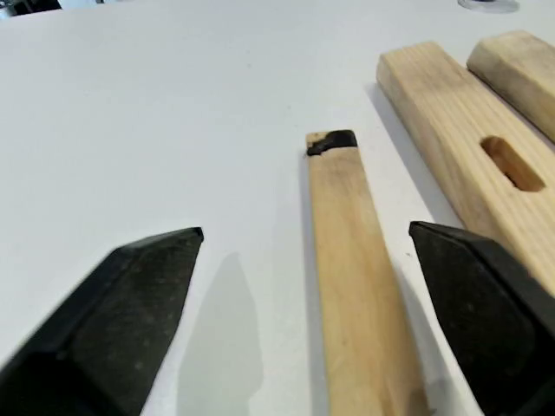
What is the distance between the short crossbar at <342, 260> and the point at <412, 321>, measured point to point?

around 38 mm

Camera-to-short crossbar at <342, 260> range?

around 101 mm

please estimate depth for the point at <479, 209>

around 110 mm

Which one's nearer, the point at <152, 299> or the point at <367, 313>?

the point at <152, 299>

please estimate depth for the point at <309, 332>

around 105 mm

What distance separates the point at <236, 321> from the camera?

around 109 mm

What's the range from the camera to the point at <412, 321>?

around 105 mm

